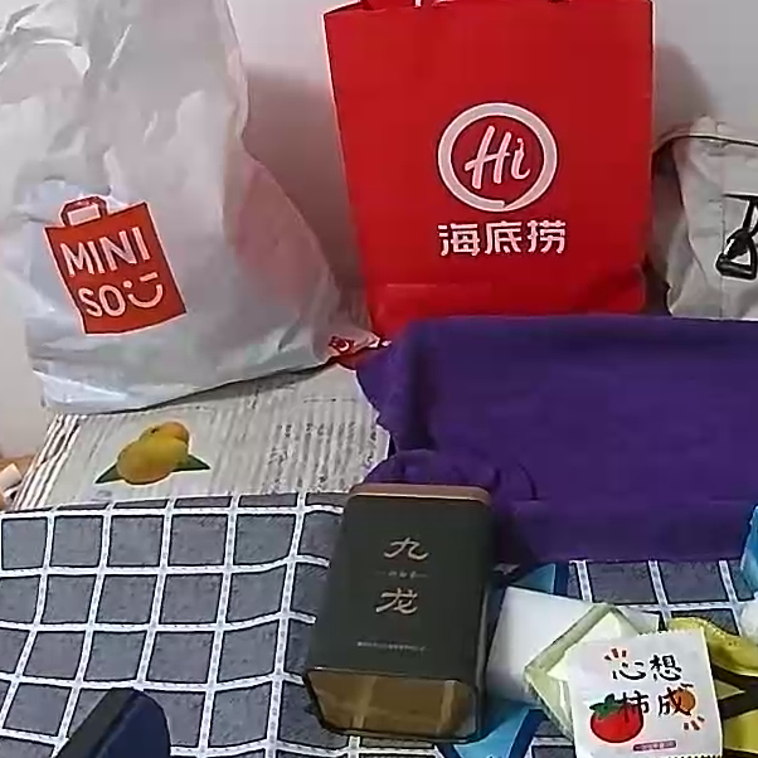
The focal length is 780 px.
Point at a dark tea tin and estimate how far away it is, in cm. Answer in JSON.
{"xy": [401, 610], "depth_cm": 35.1}
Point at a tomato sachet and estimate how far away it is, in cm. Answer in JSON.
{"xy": [640, 695], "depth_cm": 31.9}
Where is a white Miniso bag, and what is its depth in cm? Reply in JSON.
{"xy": [117, 193], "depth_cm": 43.1}
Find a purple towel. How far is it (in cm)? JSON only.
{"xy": [633, 440], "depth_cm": 52.0}
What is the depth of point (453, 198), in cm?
54.3
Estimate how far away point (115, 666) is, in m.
0.392
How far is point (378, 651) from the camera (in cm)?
33.5
